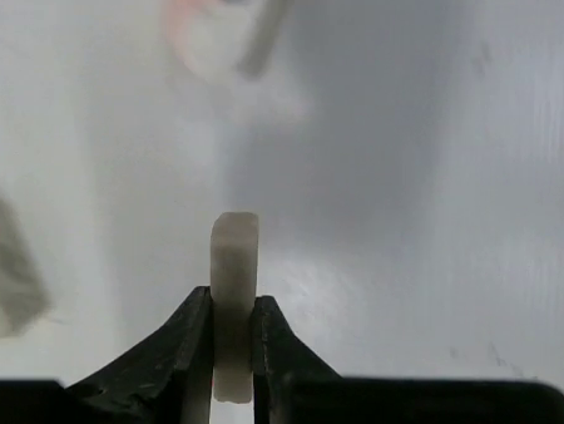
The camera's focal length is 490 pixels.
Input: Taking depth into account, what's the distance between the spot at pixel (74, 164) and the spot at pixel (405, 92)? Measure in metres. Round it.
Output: 0.14 m
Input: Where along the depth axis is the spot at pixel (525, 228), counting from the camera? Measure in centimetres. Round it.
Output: 20 cm
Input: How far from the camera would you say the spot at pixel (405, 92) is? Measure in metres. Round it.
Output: 0.20 m
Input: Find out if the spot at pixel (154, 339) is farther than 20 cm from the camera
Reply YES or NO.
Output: NO
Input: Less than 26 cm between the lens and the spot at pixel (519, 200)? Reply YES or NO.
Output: YES
